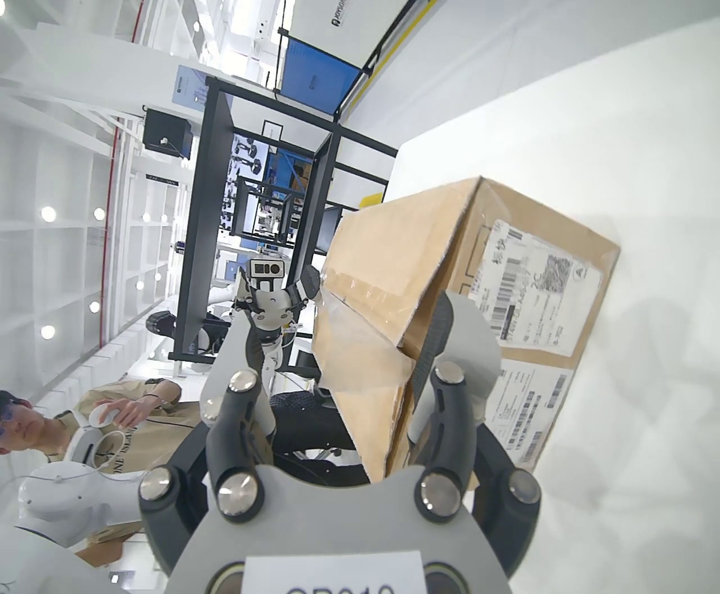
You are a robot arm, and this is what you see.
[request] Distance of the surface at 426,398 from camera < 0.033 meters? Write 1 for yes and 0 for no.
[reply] 0
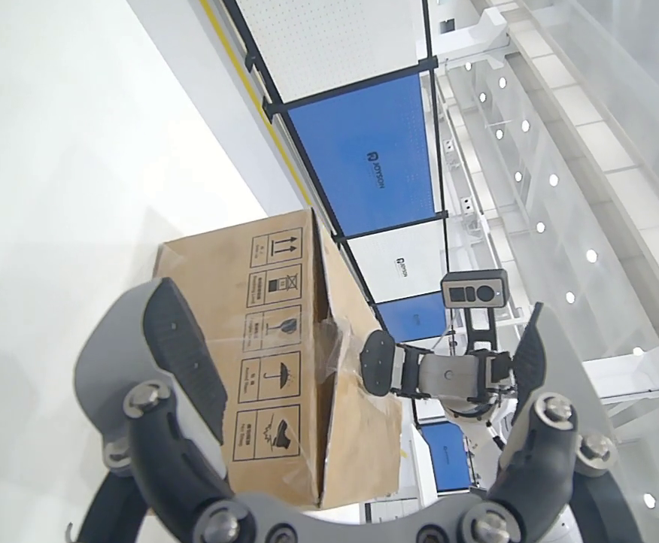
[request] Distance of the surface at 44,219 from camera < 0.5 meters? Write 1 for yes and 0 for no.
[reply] 1
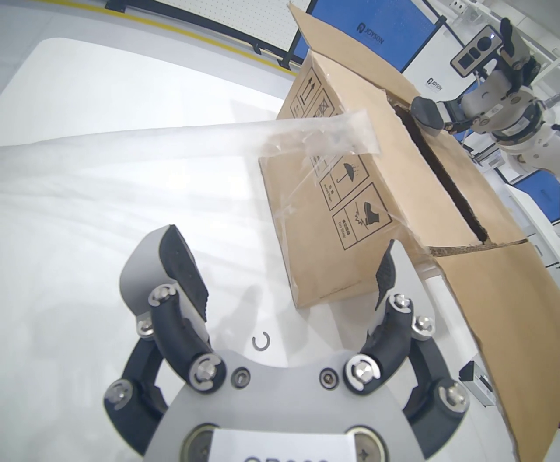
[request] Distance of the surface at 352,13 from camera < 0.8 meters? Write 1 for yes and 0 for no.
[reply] 0
